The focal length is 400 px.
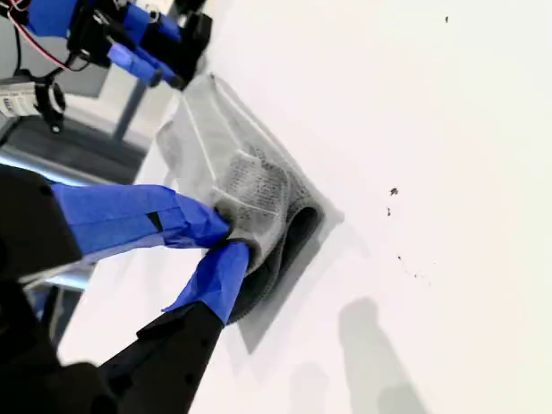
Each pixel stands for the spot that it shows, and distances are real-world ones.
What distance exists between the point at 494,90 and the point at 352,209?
0.06 meters

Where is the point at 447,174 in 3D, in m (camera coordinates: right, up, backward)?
(0.054, 0.010, -0.127)

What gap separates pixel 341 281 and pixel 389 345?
3.2 centimetres

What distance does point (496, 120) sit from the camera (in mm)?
118

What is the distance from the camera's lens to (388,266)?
0.441ft

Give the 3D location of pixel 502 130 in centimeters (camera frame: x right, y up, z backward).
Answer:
(6.5, 2.2, -11.6)

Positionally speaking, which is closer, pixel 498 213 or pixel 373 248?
pixel 498 213

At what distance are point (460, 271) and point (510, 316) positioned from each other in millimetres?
18

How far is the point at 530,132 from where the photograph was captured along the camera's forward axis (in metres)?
0.11

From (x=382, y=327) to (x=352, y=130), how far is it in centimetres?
8.4

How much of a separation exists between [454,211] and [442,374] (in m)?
0.05

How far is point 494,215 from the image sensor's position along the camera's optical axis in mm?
110

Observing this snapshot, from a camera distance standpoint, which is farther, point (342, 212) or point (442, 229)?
point (342, 212)

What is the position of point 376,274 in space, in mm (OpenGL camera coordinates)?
(34, -23, -138)

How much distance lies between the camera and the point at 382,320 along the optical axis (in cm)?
13.0

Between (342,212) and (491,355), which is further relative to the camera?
(342,212)

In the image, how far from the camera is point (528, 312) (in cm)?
9.6

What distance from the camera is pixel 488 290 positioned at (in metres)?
0.11

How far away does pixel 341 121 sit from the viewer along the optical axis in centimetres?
18.3

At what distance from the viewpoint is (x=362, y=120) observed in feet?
0.56

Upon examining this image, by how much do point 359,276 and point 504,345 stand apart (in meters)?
0.05
